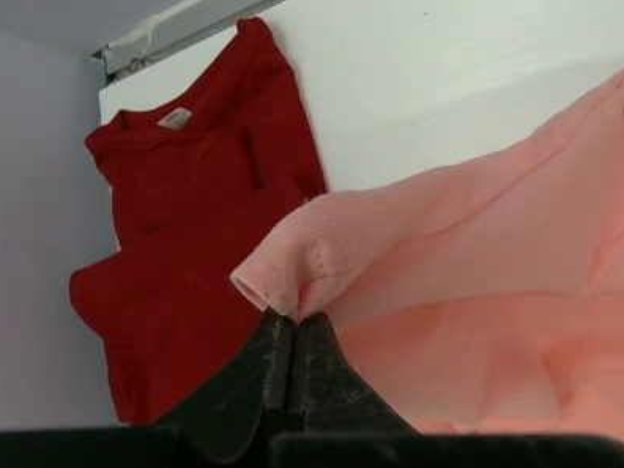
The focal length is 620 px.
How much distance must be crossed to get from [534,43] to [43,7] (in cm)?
37.1

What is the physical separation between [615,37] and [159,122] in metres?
0.313

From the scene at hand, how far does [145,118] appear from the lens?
501 mm

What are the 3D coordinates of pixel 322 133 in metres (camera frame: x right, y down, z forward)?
(0.007, -0.068, 0.421)

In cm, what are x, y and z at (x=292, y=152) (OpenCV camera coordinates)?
(-1.3, -5.6, 42.5)

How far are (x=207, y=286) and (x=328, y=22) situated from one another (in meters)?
0.198

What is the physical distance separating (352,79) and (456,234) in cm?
19.1

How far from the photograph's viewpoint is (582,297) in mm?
296

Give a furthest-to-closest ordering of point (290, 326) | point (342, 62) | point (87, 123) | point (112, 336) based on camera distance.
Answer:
point (87, 123), point (112, 336), point (342, 62), point (290, 326)

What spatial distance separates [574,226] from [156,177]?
0.313 metres

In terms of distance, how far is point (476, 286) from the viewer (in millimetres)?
281

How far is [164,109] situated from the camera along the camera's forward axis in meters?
0.491

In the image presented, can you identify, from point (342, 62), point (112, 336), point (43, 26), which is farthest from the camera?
point (43, 26)

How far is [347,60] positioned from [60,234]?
0.890ft

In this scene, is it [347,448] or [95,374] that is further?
[95,374]

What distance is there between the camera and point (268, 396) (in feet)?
0.295

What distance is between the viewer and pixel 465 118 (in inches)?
14.47

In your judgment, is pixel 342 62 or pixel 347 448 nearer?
pixel 347 448

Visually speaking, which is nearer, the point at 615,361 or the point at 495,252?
the point at 495,252

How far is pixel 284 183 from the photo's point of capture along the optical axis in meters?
0.408

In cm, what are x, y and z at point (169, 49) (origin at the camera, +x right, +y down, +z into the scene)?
(-11.9, -15.5, 52.3)

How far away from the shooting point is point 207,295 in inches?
16.65

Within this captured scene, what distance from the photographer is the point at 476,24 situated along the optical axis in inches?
14.46
